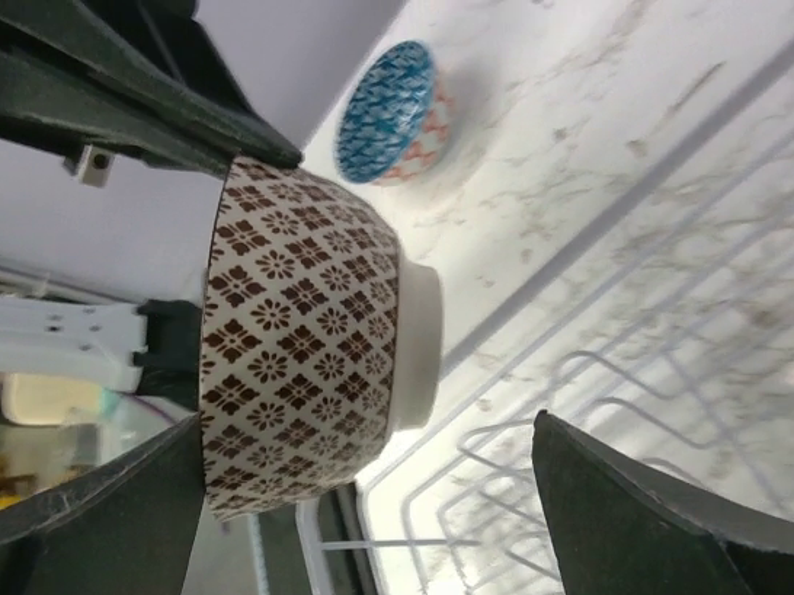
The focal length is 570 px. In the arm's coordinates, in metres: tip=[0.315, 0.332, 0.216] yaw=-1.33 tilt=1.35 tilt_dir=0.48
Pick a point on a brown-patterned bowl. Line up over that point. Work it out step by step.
Brown-patterned bowl: at (320, 349)
Where the gripper would land: (371, 430)
Gap right in the picture ≈ 0.005 m, after correcting for the viewing angle (in raw pixels, the point is left of the landing spot)
Gap up in the picture ≈ 0.015 m
Picture right, in the arm's axes = (cos(yaw), sin(yaw)) = (cos(-1.33), sin(-1.33)) = (0.238, -0.971)
Picture up, in the arm's axes = (-sin(yaw), cos(yaw)) = (0.971, 0.238)
Move = gap right * picture right + gap up * picture up = 0.005 * (0.238, -0.971) + 0.015 * (0.971, 0.238) = (0.016, -0.001) m
New position = tip + move = (0.315, 0.332) + (0.016, -0.001) = (0.331, 0.331) m
Length of the move = sqrt(0.016^2 + (-0.001)^2) = 0.016 m
Lined up to begin with (within 0.02 m)? 0.016 < 0.02, so yes
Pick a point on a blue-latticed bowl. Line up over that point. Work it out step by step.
Blue-latticed bowl: at (391, 134)
Where the gripper would land: (371, 430)
Gap right in the picture ≈ -0.167 m, after correcting for the viewing angle (in raw pixels, the point is right of the landing spot)
Gap up in the picture ≈ 0.320 m
Picture right, in the arm's axes = (cos(yaw), sin(yaw)) = (cos(-1.33), sin(-1.33)) = (0.238, -0.971)
Picture up, in the arm's axes = (-sin(yaw), cos(yaw)) = (0.971, 0.238)
Move = gap right * picture right + gap up * picture up = -0.167 * (0.238, -0.971) + 0.320 * (0.971, 0.238) = (0.271, 0.238) m
New position = tip + move = (0.315, 0.332) + (0.271, 0.238) = (0.586, 0.570) m
Length of the move = sqrt(0.271^2 + 0.238^2) = 0.361 m
Lined up to begin with (within 0.02 m)? 0.361 >= 0.02, so no
